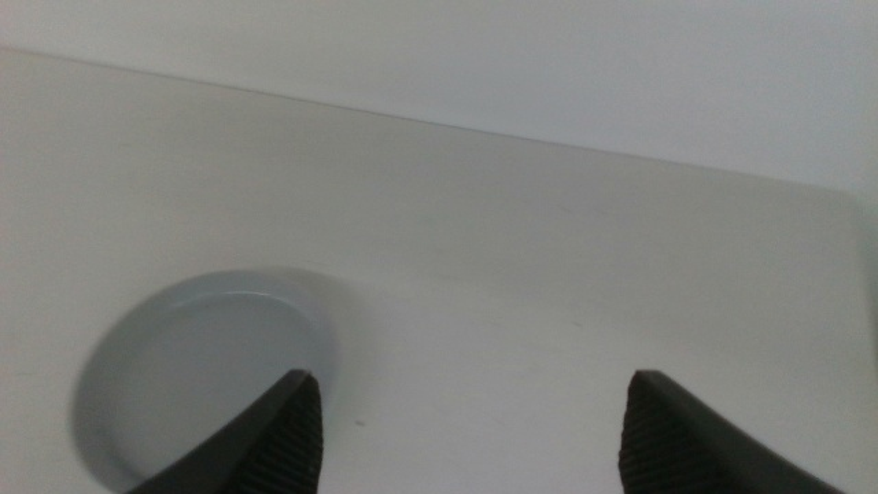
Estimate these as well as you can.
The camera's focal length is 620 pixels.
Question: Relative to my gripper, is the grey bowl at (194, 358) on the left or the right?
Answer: left

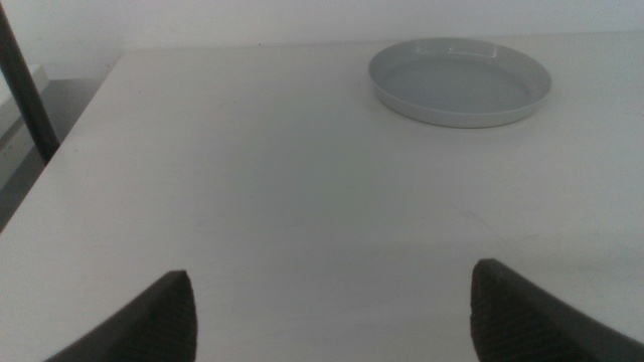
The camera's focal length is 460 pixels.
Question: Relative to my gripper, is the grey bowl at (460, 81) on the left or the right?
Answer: right

